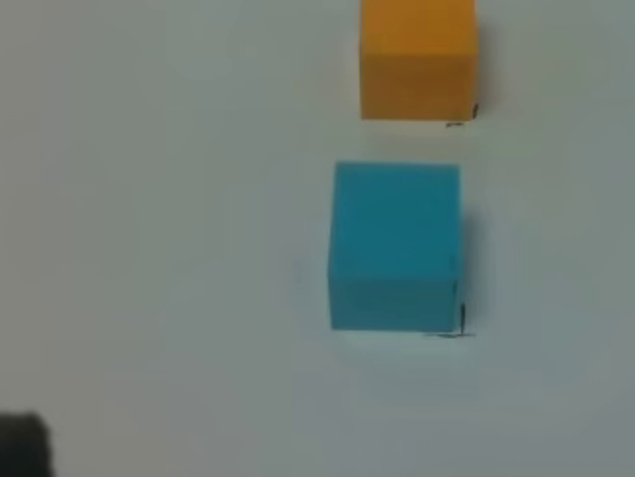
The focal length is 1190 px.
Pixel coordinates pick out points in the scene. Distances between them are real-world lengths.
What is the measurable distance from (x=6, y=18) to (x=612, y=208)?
0.789ft

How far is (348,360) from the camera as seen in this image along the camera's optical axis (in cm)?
39.2

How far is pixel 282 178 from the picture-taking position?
0.427 meters

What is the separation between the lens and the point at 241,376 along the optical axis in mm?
391

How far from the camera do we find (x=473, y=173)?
426mm

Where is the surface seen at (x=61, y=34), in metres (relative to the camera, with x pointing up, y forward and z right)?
(0.078, 0.462, -0.097)

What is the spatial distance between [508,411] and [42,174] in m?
0.183

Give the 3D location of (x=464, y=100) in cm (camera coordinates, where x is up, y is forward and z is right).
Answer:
(5.0, 42.5, 5.3)

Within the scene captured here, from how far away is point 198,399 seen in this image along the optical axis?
15.26 inches

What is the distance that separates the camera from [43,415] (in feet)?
1.272

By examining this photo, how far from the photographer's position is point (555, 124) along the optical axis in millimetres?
436

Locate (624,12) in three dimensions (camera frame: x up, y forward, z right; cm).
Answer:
(9.0, 46.1, 12.2)

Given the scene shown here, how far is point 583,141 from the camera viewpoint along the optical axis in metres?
0.431

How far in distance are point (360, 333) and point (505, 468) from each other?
0.064m

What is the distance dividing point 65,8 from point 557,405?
0.242 m

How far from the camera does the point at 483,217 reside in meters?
0.417

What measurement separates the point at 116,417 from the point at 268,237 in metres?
0.078

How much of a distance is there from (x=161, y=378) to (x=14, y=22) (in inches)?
6.34
